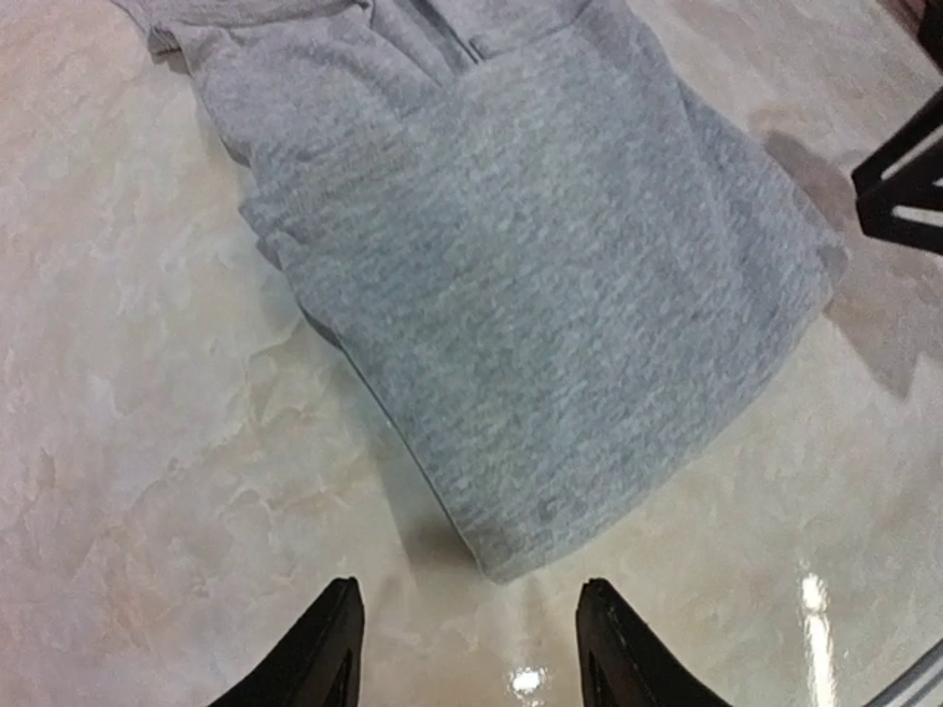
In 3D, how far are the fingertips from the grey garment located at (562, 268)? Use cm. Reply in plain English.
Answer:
My estimate: 13.1 centimetres.
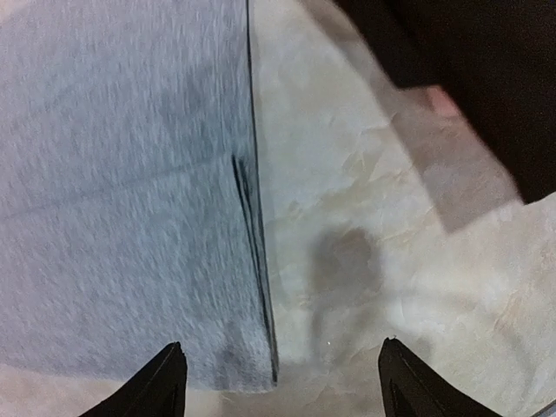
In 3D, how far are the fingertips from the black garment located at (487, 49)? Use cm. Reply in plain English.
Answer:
My estimate: 11.9 centimetres.
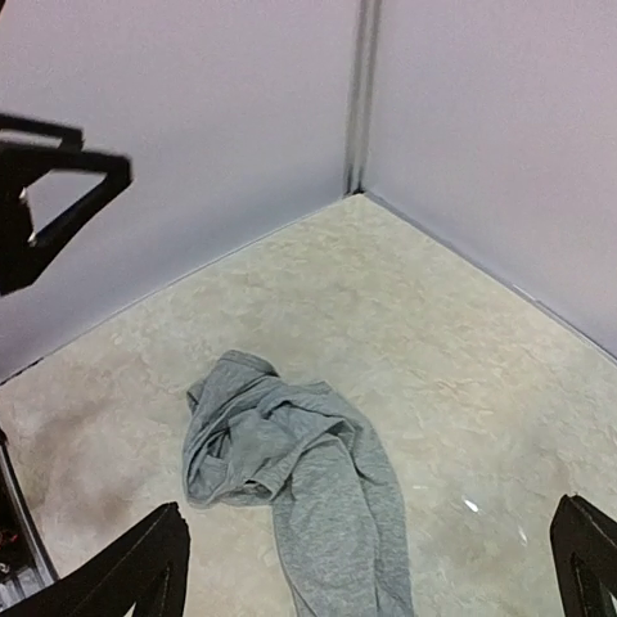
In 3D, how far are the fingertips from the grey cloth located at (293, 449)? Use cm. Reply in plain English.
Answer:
My estimate: 31.9 centimetres.
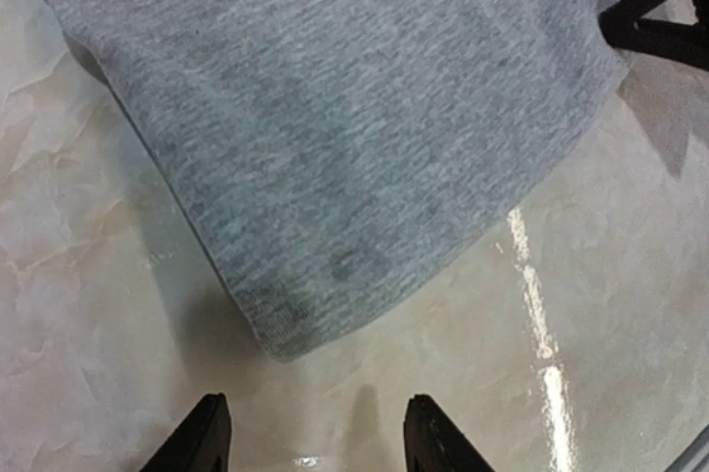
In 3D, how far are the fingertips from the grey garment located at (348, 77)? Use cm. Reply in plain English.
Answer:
My estimate: 9.9 centimetres.
